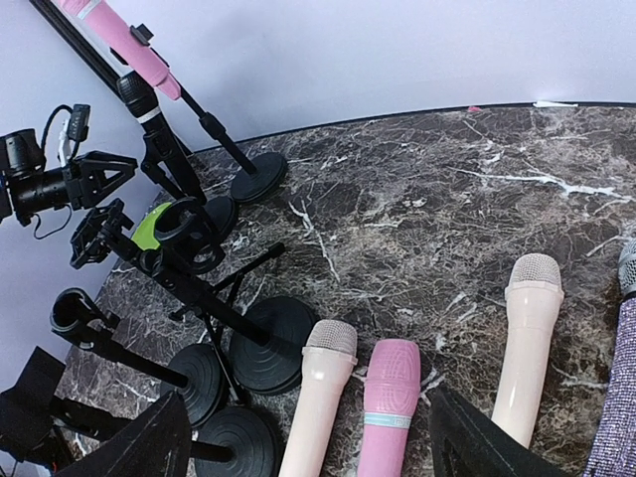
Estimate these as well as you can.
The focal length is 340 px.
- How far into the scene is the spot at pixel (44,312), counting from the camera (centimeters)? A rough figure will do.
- Looking through the camera, the spot at pixel (44,312) is about 60 cm away.
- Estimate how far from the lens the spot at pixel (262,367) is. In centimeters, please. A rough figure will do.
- The estimated depth of the spot at pixel (262,367) from the camera is 32 cm.
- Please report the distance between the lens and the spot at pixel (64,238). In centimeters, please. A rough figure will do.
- The spot at pixel (64,238) sits 64 cm from the camera.
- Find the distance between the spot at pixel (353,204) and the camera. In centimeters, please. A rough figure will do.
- Seen from the camera, the spot at pixel (353,204) lies at a depth of 42 cm.
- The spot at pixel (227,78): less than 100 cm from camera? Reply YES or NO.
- YES
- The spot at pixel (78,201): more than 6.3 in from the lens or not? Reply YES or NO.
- YES
